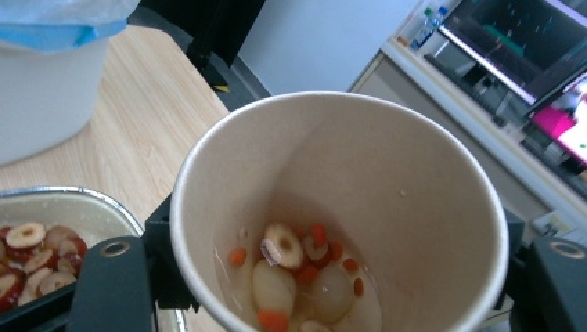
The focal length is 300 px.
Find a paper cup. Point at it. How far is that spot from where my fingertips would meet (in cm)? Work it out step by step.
Where the fingertips would meet: at (316, 183), depth: about 11.2 cm
Paper cup: at (338, 208), depth: about 13.3 cm
Forward = object depth - fingertip depth = 13.3 - 11.2 = 2.1 cm
Right of the fingertips: about 1.1 cm
Down from the fingertips: about 1.2 cm
Distance = sqrt(forward^2 + right^2 + down^2) = sqrt(2.1^2 + 1.1^2 + 1.2^2) = 2.7 cm
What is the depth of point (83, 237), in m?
0.193
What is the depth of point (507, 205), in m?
1.171
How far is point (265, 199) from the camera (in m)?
0.121
